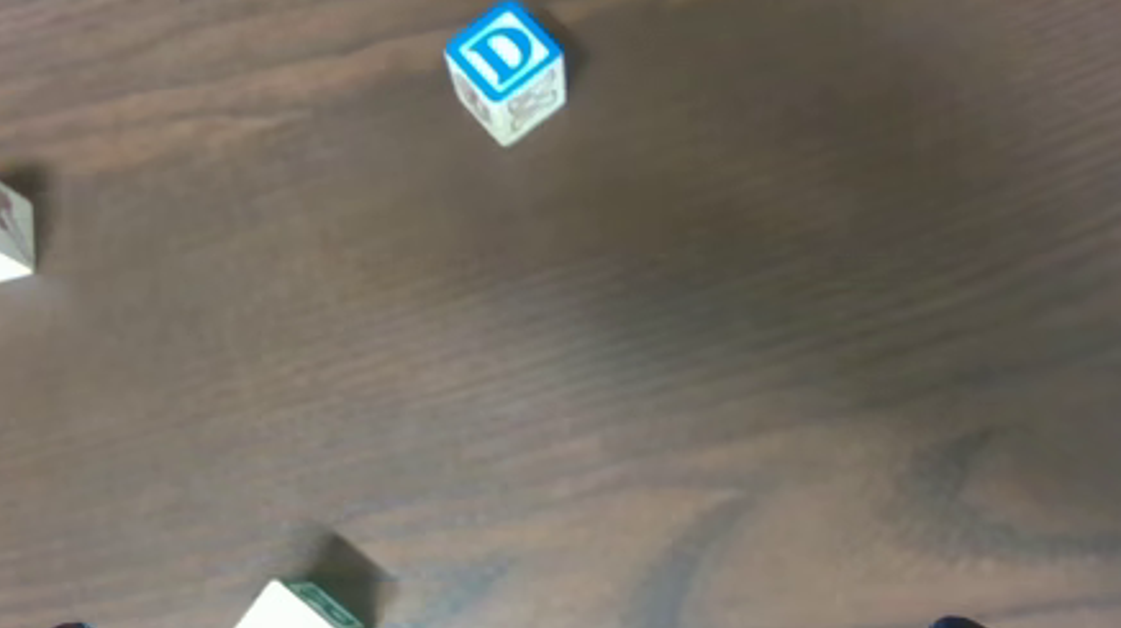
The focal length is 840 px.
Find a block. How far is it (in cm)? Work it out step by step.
Pixel: (504, 57)
Edge pixels: (472, 26), (544, 116)
Apparent size = sqrt((544 - 472)^2 + (116 - 26)^2) = 115 px
True size ≈ 3.8 cm
Distance = focal length * true size / apparent size = 840 * 3.8 / 115 = 27.8 cm
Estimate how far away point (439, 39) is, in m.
0.314
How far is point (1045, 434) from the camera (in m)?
0.260
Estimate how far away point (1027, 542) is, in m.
0.254
